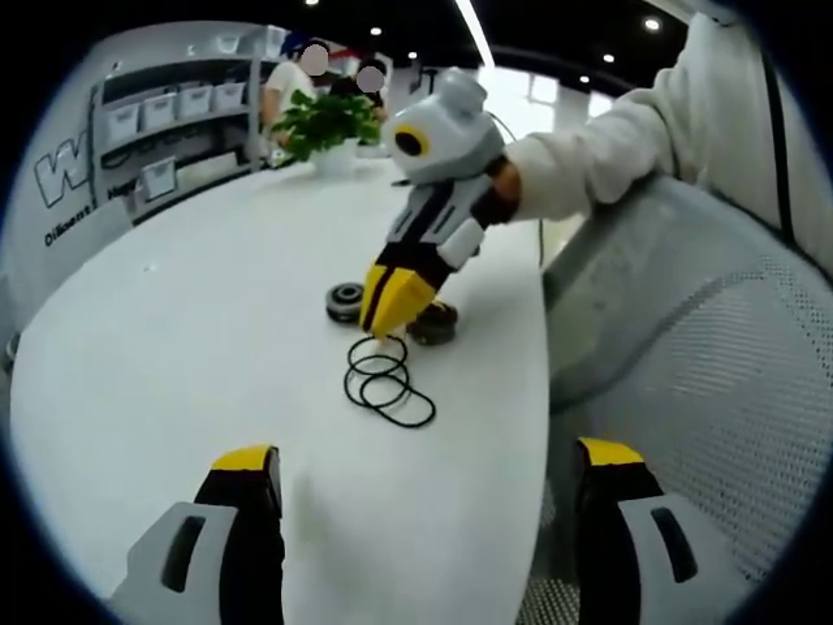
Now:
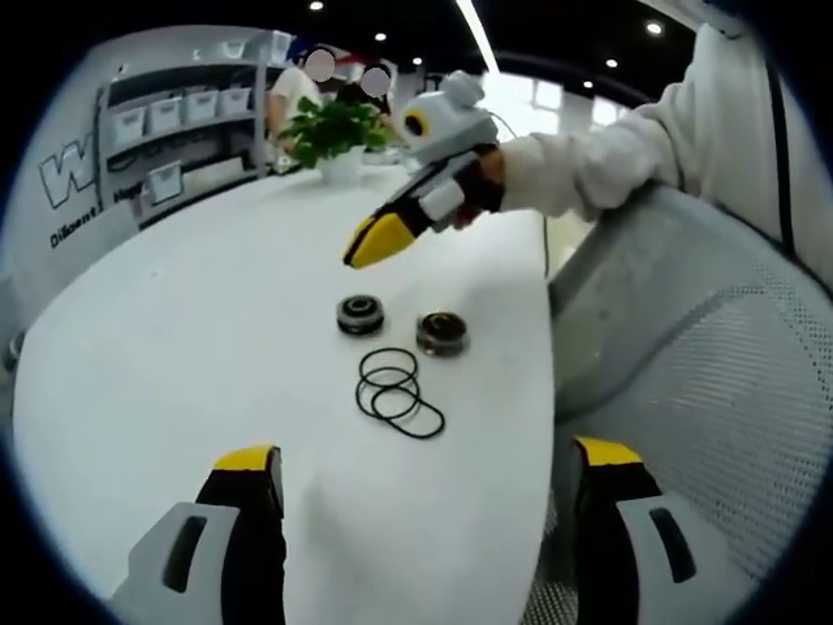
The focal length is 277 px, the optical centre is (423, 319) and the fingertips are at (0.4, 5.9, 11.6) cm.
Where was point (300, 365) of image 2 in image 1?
[289, 355]
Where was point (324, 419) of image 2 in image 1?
[313, 409]
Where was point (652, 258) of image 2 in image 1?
[648, 247]
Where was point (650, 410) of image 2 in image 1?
[649, 398]
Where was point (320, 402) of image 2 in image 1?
[311, 394]
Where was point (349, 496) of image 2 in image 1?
[340, 488]
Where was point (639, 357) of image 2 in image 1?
[637, 343]
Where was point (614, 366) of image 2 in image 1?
[612, 354]
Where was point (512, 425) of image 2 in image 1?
[505, 414]
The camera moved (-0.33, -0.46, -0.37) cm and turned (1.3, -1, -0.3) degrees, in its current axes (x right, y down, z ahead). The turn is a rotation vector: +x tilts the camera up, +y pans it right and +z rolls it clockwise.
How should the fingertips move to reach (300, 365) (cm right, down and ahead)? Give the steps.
Same point in image 1: (289, 355)
Lens distortion: small
With the camera's turn undone = (289, 355) rotated by (-1.3, 1, 0.3) degrees = (294, 360)
Disparity in x = 294 - 300 = -6 px, too small to triangulate
Depth by eye ≈ 20.0 cm
Right of the camera ≈ -9.7 cm
Down from the camera ≈ 3.6 cm
Offset = (right, down, depth) - fingertips = (-9.7, 3.6, 20.0) - (0.4, 5.9, 11.6) = (-10.1, -2.3, 8.4) cm
Would the fingertips close on that exact spot? no
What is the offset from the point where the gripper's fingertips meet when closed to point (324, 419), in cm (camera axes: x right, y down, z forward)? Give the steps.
Same point in image 1: (313, 409)
Lens distortion: small
With the camera's turn undone = (313, 409) rotated by (-1.3, 1, 0.3) degrees = (317, 415)
Disparity in x = 317 - 324 = -7 px, too small to triangulate
Depth by eye ≈ 16.5 cm
Right of the camera ≈ -6.5 cm
Down from the camera ≈ 6.6 cm
Offset = (right, down, depth) - fingertips = (-6.5, 6.6, 16.5) - (0.4, 5.9, 11.6) = (-6.9, 0.7, 4.9) cm
Would the fingertips close on that exact spot? no
